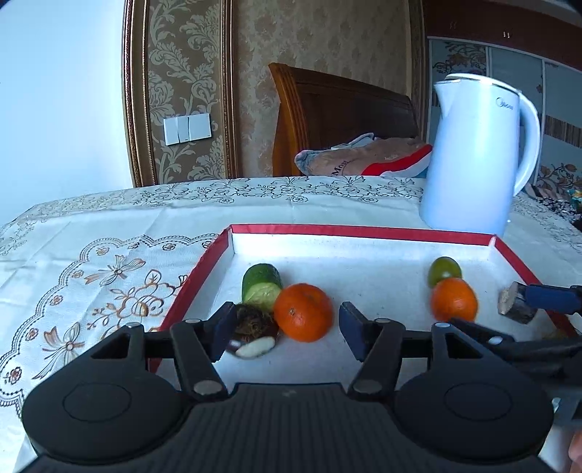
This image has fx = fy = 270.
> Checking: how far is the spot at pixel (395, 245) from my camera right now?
~275 mm
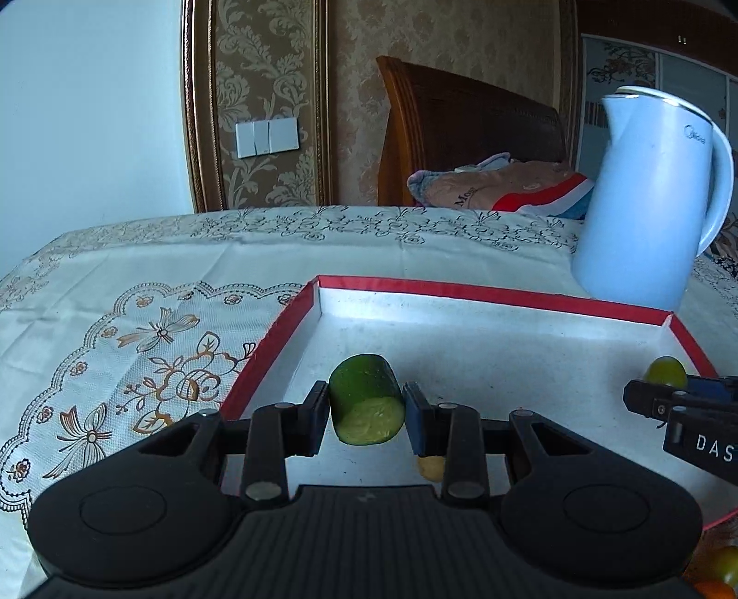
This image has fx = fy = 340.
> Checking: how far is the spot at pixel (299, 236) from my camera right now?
~417 mm
